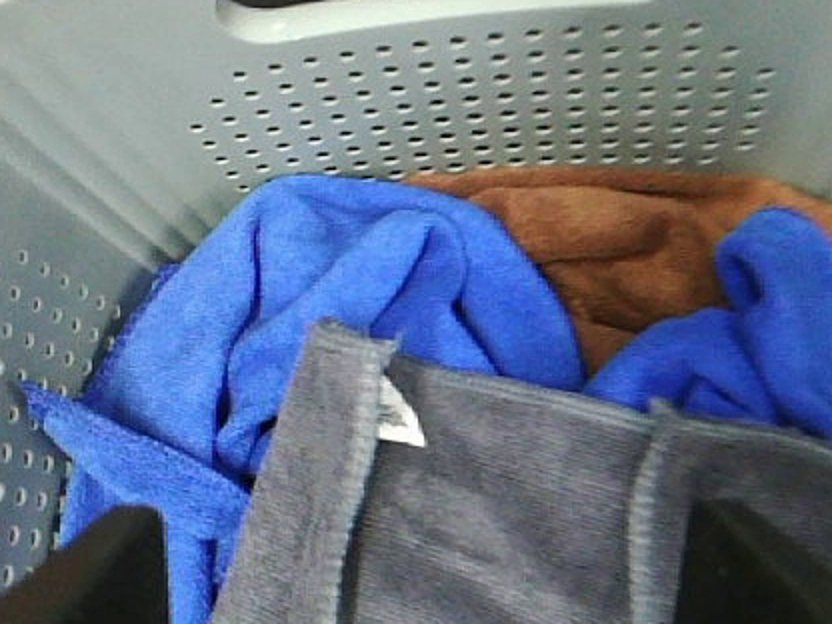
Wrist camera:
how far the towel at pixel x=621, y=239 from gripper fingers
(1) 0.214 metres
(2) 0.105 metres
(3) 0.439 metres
1
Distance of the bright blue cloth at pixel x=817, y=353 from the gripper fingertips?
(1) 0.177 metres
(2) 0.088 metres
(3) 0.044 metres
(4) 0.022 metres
1
